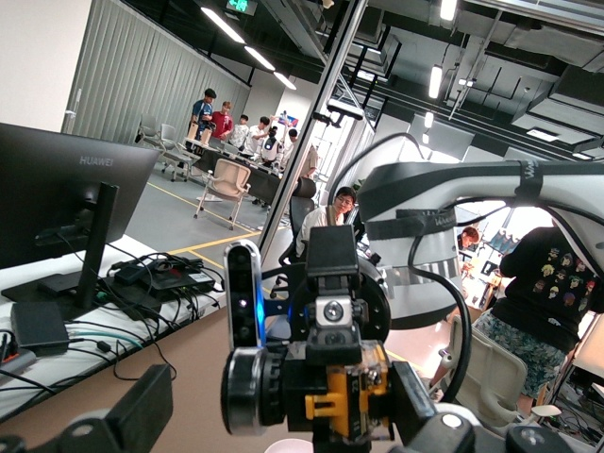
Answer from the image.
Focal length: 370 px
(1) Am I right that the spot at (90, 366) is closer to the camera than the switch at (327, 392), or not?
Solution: no
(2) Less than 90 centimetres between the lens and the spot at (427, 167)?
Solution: yes
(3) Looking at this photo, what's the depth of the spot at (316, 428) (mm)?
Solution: around 145 millimetres
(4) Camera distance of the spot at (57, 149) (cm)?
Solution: around 75.5 centimetres
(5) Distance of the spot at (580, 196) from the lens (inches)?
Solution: around 13.8 inches
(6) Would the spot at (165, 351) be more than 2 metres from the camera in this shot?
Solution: no
